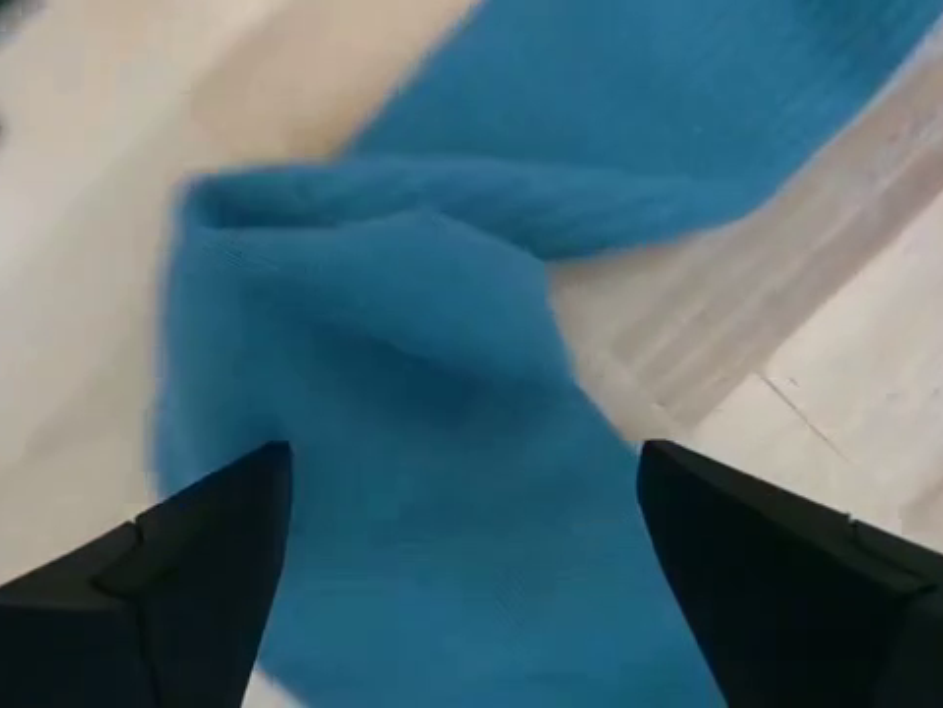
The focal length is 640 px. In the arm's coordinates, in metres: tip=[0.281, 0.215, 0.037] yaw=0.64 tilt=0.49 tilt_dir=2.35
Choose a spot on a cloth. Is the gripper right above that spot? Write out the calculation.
Cloth: at (606, 120)
Going straight down, the gripper lands at: (459, 461)
Gap right in the picture ≈ 0.036 m
Gap up in the picture ≈ 0.080 m
Picture right, in the arm's axes = (cos(yaw), sin(yaw)) = (cos(0.64), sin(0.64)) = (0.802, 0.597)
Picture up, in the arm's axes = (-sin(yaw), cos(yaw)) = (-0.597, 0.802)
Move = gap right × picture right + gap up × picture up = 0.036 × (0.802, 0.597) + 0.080 × (-0.597, 0.802) = (-0.019, 0.086) m
New position = tip + move = (0.281, 0.215) + (-0.019, 0.086) = (0.262, 0.301) m
Distance to move = √((-0.019)² + 0.086²) = 0.088 m
Lined up (within 0.02 m)? 0.088 ≥ 0.02, so no
